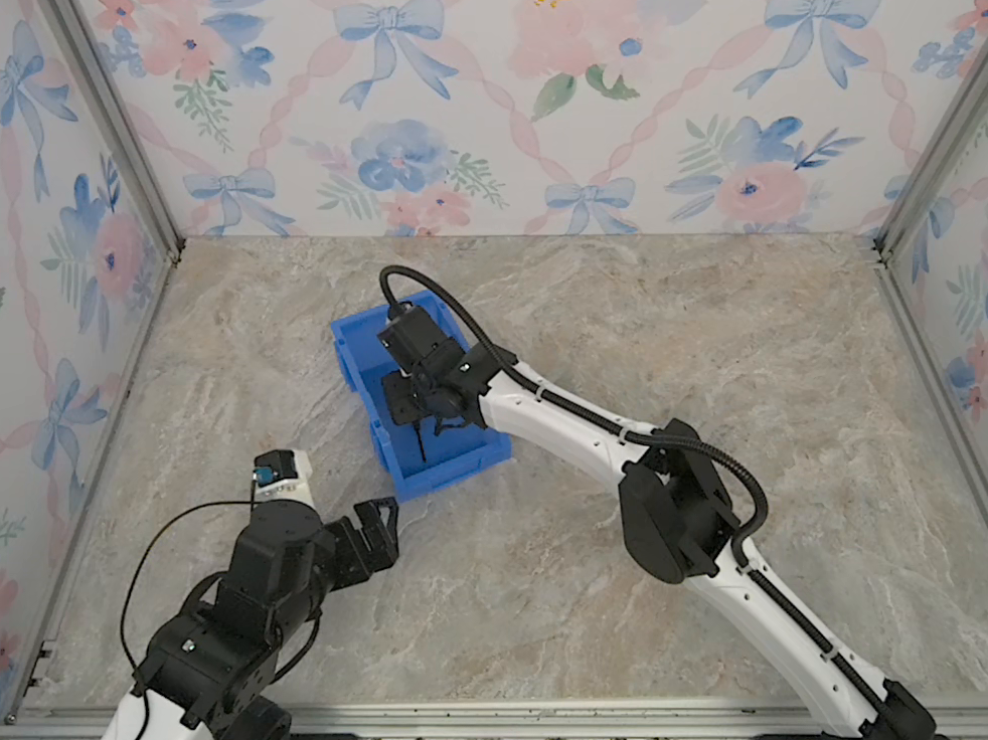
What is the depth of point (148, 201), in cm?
116.9
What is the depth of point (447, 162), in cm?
114.6
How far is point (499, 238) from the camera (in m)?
1.228
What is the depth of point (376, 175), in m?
1.167
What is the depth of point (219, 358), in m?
1.086
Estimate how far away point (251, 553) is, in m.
0.583
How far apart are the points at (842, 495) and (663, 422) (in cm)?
23.6
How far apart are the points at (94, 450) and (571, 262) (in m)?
0.751
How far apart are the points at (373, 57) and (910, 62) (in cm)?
72.5
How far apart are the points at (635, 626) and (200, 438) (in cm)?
60.0
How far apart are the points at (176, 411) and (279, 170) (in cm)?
39.1
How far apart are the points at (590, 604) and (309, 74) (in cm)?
77.7
